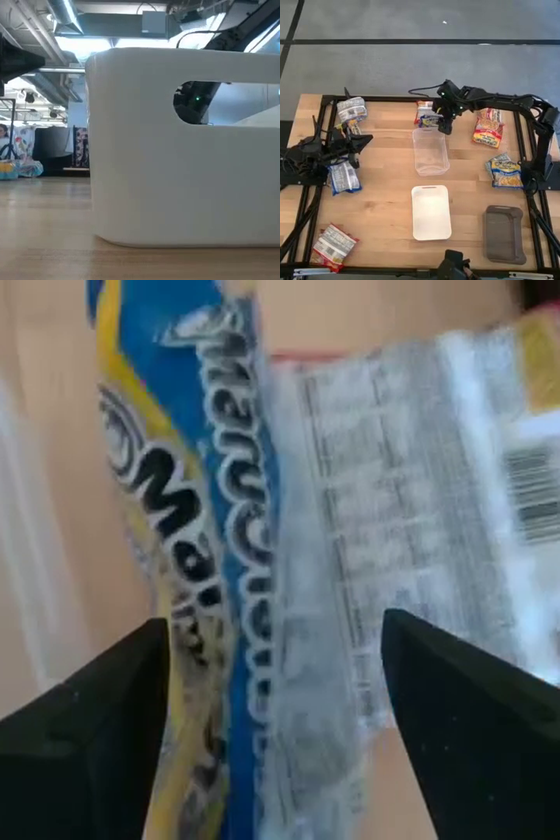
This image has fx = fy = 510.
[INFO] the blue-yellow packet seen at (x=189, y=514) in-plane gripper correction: 1.7 centimetres left, then 2.6 centimetres up
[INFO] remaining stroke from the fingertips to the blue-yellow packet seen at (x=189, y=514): 1.1 centimetres
